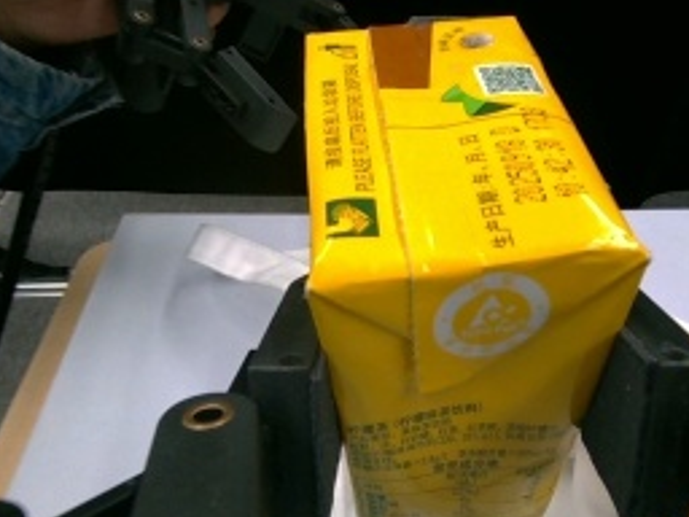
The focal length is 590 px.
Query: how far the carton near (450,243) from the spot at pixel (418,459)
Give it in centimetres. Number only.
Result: 3.9
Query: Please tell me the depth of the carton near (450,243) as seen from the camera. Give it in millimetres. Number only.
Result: 66
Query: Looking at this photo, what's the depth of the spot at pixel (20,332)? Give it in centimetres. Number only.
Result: 125.7
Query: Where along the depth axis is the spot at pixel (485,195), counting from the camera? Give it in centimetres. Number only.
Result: 7.0
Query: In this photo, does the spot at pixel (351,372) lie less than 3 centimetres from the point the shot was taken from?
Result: No
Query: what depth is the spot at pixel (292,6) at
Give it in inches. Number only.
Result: 12.5
